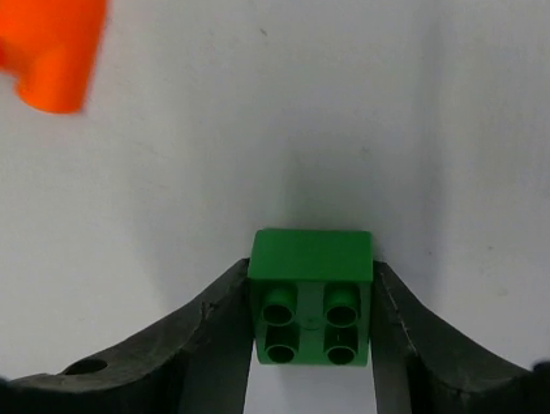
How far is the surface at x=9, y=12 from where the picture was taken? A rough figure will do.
The surface at x=9, y=12 has a depth from the camera of 11 centimetres.

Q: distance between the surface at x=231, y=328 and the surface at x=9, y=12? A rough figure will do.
Between the surface at x=231, y=328 and the surface at x=9, y=12, the distance is 8 centimetres.

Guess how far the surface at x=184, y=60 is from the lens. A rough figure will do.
Measured from the camera, the surface at x=184, y=60 is 12 centimetres away.

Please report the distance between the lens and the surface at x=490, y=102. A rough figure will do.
The depth of the surface at x=490, y=102 is 12 centimetres.

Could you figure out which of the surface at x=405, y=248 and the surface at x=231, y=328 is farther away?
Checking the surface at x=405, y=248 against the surface at x=231, y=328, the farther from the camera turns out to be the surface at x=405, y=248.

